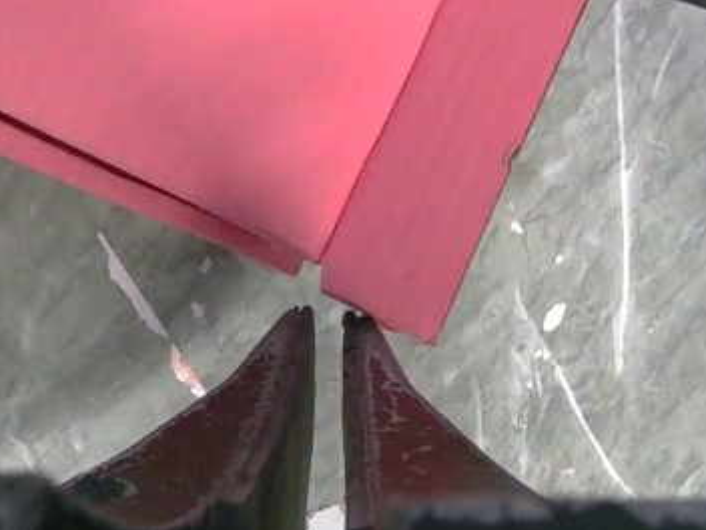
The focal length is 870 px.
Operator: Farther one, pixel (x=618, y=143) or pixel (x=239, y=133)?
Robot: pixel (x=618, y=143)
Operator: Can you tell how far pixel (x=662, y=207) is from the camera? Answer in centimeters. Roughly is fine. Just the number.
Robot: 24
Operator: Is pixel (x=398, y=133) farther from the camera than pixel (x=15, y=346)? Yes or no?
Robot: no
Operator: Report the point-to-point distance between pixel (x=15, y=346) and pixel (x=398, y=133). Answer in centimeters. Roughly is fine. Just the number.
Robot: 8
Operator: What's the straight distance from pixel (x=662, y=207) over to pixel (x=231, y=512)? Answer in centimeters. Roughly is fine. Just the number.
Robot: 20
Operator: For the log: distance between pixel (x=239, y=133) and pixel (x=618, y=143)? Answer in centimeters. Roughly is fine. Just the number.
Robot: 13
Operator: What is the depth value of pixel (x=388, y=466)? Answer in centimeters. Roughly is fine. Just the number.
Robot: 8
Operator: How much distance separates the camera from pixel (x=231, y=512)? Answer in centimeters. Roughly is fine. Just the number.
Robot: 7
